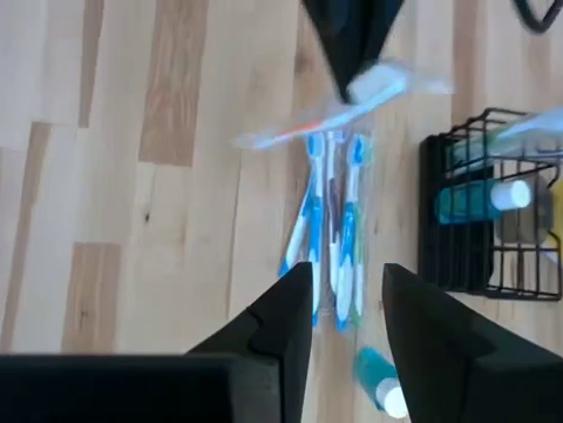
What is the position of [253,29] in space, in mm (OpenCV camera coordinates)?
(-26, -177, 375)

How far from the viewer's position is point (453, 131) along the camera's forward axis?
0.33 metres

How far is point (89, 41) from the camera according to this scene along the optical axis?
35.1 cm

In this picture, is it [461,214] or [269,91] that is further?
[269,91]

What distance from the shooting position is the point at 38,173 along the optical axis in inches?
13.16

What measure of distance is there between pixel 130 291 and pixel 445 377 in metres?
0.32

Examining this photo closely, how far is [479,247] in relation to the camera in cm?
36.5

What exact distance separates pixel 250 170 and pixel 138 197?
101 mm

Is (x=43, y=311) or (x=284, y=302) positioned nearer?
(x=284, y=302)

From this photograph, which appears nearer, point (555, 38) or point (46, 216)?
point (46, 216)

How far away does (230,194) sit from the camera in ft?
1.17

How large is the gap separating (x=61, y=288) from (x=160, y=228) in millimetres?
91

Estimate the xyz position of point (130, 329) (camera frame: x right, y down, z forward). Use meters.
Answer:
(-0.127, 0.100, 0.333)

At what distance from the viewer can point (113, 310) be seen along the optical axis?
0.33 m

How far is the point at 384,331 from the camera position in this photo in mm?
366

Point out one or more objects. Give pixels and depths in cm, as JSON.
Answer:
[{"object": "blue toothbrushes", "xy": [333, 241], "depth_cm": 35.0}, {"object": "small bottle", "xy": [477, 201], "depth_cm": 31.9}]

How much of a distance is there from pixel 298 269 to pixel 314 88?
0.31 m

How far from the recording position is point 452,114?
400 millimetres
